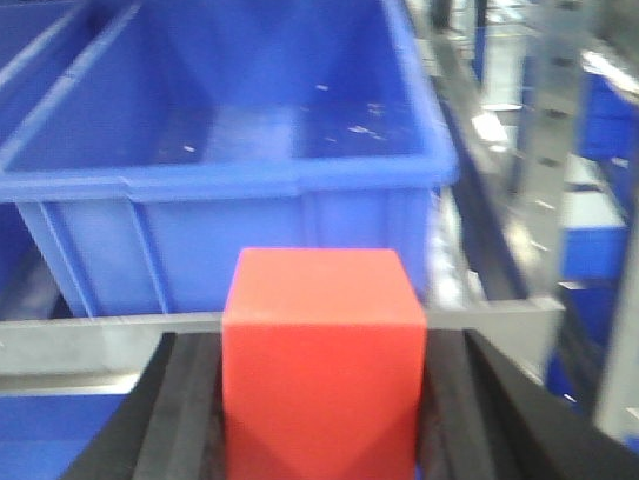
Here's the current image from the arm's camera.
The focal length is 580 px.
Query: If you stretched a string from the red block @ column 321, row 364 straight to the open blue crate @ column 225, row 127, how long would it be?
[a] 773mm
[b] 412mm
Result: a
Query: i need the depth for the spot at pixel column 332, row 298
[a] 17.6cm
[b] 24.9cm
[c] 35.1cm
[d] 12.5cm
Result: d
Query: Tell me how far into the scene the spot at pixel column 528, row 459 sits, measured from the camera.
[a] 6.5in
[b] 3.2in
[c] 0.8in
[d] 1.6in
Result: b
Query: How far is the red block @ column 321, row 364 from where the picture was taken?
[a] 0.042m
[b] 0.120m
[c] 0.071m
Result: b
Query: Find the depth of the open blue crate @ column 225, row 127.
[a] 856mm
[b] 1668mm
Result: a
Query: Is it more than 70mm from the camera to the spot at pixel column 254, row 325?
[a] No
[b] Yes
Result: b
